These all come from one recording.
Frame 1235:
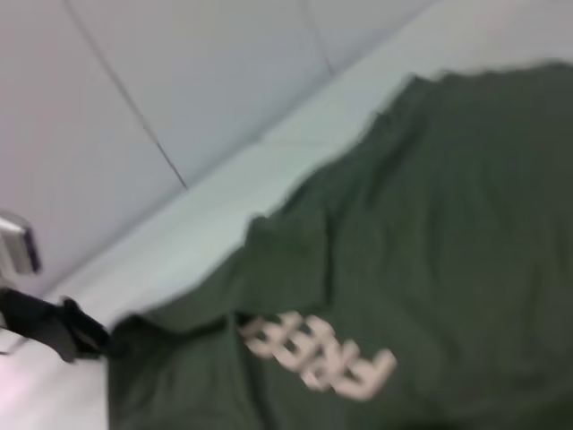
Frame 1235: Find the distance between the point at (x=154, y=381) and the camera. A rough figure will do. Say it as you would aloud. Fifty-two centimetres
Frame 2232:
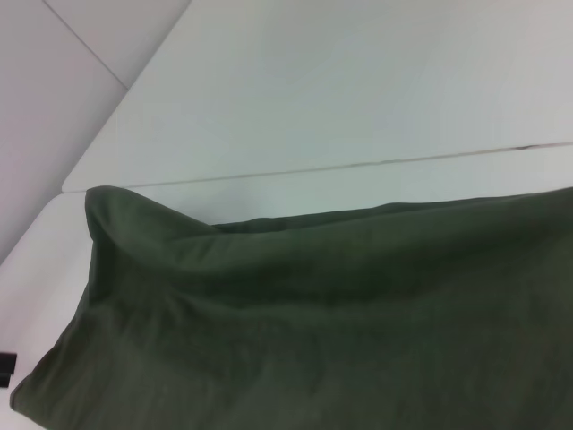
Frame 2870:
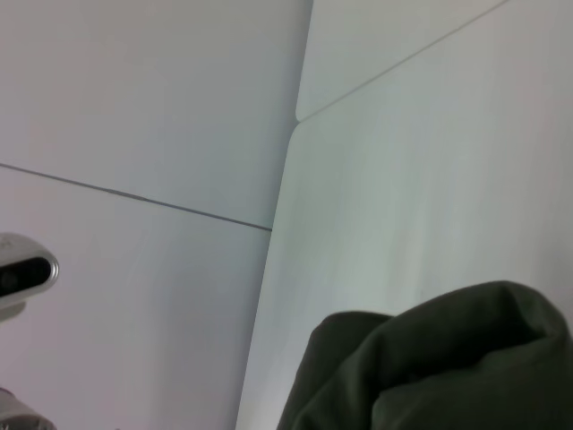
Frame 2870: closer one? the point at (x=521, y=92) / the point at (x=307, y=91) The point at (x=521, y=92)
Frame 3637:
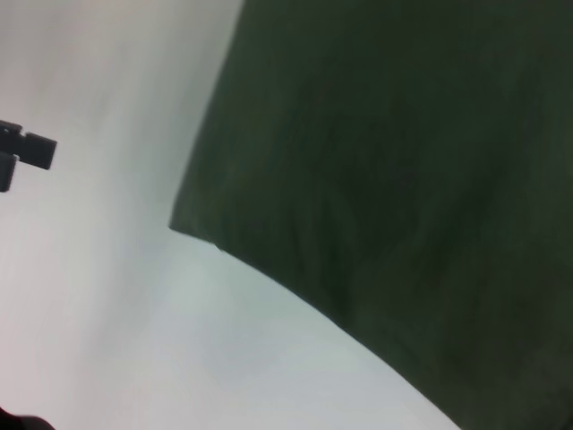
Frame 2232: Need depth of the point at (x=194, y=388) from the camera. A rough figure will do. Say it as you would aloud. Forty-two centimetres
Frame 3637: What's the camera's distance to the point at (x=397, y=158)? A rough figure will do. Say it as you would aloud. Twenty-six centimetres
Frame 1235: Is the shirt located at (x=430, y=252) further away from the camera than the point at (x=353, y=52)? No
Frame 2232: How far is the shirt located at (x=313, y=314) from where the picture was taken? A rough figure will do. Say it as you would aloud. Forty centimetres
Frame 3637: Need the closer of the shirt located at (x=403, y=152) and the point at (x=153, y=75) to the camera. The shirt located at (x=403, y=152)
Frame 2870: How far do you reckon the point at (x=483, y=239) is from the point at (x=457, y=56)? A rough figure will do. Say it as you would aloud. Seventeen centimetres
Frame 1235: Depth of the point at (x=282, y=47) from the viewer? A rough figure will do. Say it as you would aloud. One hundred seven centimetres
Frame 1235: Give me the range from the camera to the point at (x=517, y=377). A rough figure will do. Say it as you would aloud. Thirty-four centimetres
